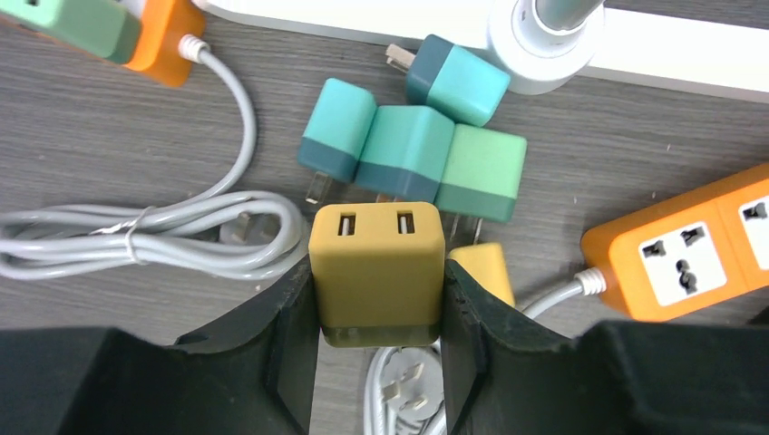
<question>Check whether the width of the yellow plug at (x=377, y=244) is under 2.1 cm. Answer yes or no.</question>
<answer>No</answer>
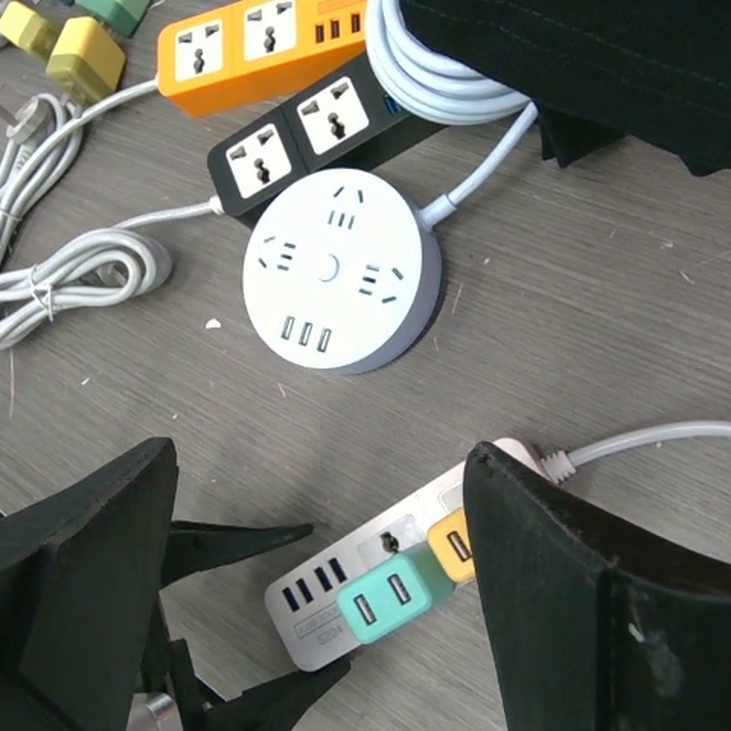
<question>Check whether the width of the teal plug at (x=392, y=594) is under 1 cm. Answer yes or no.</question>
<answer>No</answer>
